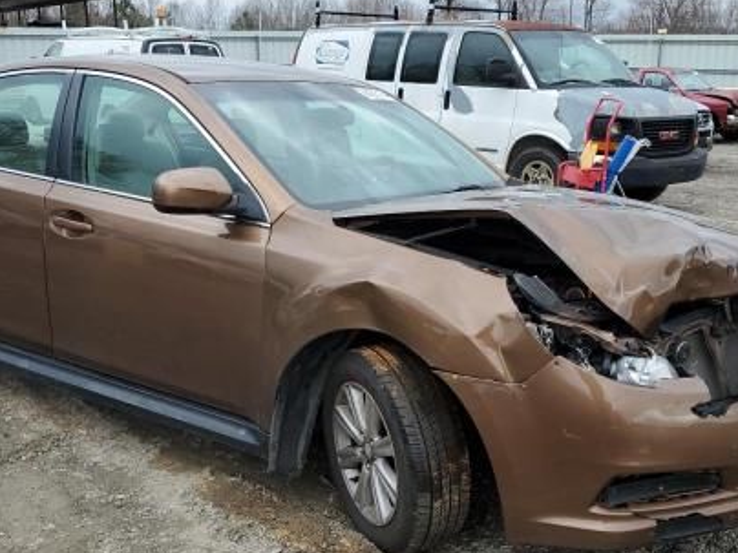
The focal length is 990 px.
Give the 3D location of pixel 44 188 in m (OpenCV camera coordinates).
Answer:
(-1.42, -0.38, 4.33)

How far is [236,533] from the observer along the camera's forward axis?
3.63 meters

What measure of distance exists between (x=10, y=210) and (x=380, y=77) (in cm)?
753

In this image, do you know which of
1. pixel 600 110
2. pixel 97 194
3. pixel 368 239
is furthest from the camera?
pixel 600 110

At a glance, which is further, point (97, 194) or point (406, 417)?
point (97, 194)

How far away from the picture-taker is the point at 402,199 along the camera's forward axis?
12.7 ft

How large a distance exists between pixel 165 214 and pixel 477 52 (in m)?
7.49

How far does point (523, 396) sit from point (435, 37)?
8.58 meters

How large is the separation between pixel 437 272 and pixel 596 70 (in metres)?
8.30

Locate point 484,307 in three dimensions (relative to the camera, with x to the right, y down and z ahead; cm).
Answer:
(36, 10, 306)

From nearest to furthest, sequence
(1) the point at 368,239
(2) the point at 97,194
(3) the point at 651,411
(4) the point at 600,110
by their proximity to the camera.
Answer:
(3) the point at 651,411
(1) the point at 368,239
(2) the point at 97,194
(4) the point at 600,110

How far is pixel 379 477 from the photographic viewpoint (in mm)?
3382

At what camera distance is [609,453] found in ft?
9.56

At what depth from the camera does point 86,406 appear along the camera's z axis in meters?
4.88

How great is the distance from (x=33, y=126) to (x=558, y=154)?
6.56 m

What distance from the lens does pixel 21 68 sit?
4740mm

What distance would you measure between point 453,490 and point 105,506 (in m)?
1.48

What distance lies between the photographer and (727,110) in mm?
20605

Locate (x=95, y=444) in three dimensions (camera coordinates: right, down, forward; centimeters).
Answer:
(-123, 76, 444)

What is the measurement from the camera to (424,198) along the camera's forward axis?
395 centimetres

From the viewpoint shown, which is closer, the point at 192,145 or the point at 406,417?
the point at 406,417

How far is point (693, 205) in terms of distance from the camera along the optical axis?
12.2 meters

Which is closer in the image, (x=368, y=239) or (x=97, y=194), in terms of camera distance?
(x=368, y=239)
